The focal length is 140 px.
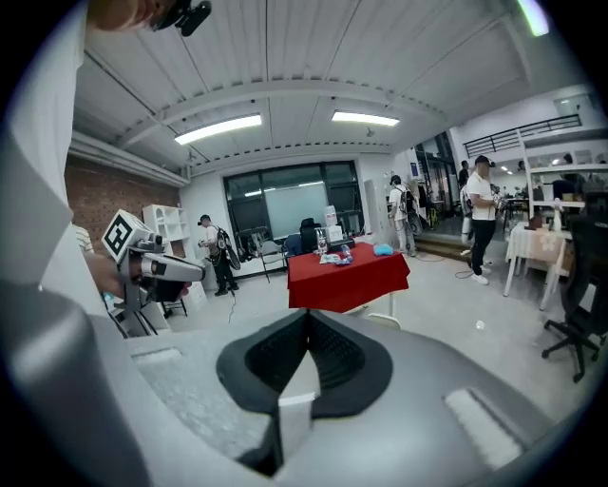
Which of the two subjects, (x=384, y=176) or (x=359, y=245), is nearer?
(x=359, y=245)

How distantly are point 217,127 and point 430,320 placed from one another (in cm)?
343.3

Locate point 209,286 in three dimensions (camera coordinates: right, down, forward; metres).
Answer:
(-2.271, 1.104, 2.894)

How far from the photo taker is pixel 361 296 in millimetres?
919

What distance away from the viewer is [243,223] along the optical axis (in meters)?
3.60

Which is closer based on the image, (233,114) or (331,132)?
(233,114)

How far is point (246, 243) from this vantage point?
368.3 centimetres

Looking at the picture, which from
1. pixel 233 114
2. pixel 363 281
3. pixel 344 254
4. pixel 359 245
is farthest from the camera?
pixel 233 114

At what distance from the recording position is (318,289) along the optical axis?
86.8 centimetres

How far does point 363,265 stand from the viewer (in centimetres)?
90.4

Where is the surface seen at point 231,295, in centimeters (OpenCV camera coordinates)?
(-148.6, 110.2, 254.0)

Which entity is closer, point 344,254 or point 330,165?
point 344,254

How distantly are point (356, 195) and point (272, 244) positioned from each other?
285.5 cm

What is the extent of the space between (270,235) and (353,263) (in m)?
3.06

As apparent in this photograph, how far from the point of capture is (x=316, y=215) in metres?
3.93

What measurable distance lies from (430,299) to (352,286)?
1.37m

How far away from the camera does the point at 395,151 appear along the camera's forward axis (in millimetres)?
3668

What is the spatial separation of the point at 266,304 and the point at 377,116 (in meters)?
3.49

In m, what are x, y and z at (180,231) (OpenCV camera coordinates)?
(-2.717, -0.174, 2.518)

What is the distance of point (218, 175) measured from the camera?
10.131 ft

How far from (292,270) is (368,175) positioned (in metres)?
3.90

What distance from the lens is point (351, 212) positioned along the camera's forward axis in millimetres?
4145

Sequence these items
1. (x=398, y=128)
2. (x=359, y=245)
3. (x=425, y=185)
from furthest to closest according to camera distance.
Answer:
(x=425, y=185), (x=398, y=128), (x=359, y=245)
